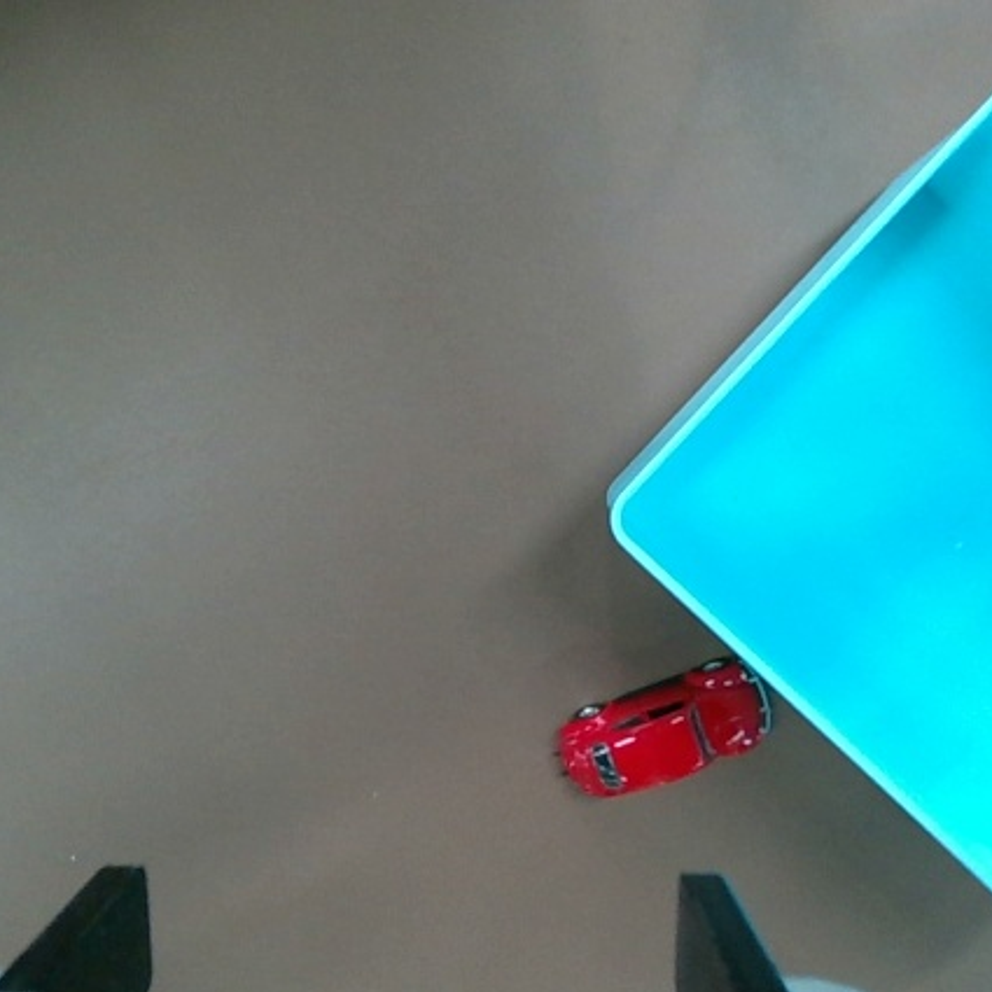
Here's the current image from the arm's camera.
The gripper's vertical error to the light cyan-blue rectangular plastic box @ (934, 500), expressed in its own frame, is 2.3 inches up.
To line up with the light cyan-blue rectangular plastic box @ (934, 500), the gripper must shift right.
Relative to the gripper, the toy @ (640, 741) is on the right.
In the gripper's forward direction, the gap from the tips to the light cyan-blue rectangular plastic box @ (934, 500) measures 11.9 inches.
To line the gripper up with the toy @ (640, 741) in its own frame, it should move 3.6 inches right and 2.4 inches down.
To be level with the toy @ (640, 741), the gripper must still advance 11.0 inches.
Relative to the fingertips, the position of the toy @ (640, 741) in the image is higher.
